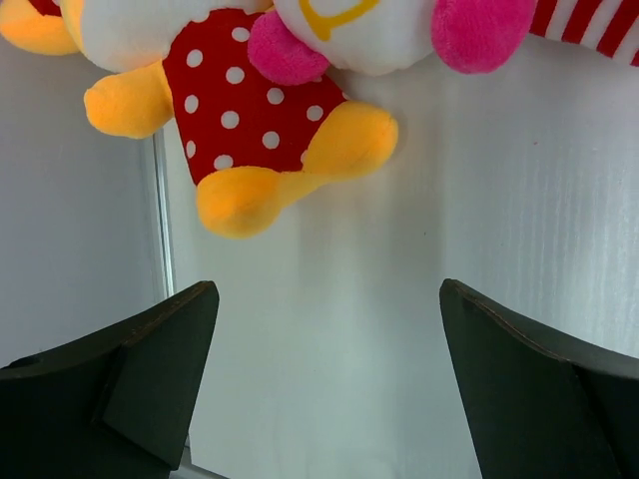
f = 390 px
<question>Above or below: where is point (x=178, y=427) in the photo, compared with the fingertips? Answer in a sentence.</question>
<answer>In the photo, point (x=178, y=427) is below the fingertips.</answer>
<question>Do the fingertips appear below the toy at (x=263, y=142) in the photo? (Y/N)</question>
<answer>Y.</answer>
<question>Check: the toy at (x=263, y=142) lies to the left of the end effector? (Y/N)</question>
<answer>Y</answer>
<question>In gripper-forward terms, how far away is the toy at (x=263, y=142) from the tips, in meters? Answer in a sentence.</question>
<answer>Counting only the direction the gripper points, the toy at (x=263, y=142) is ahead of the jaw tips by 0.064 meters.</answer>
